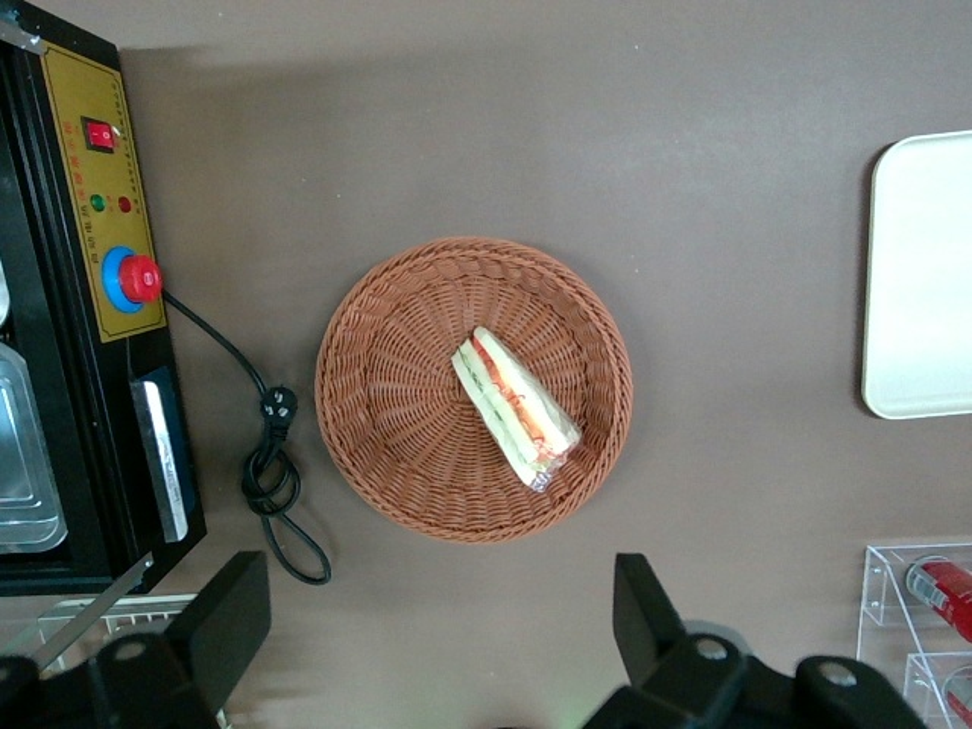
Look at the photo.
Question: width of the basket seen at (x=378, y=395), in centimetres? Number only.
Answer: 29.2

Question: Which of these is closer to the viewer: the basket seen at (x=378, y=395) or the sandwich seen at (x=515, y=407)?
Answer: sandwich

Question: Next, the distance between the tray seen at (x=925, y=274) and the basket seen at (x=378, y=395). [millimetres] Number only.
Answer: 537

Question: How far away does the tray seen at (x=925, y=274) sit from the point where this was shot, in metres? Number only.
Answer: 0.554

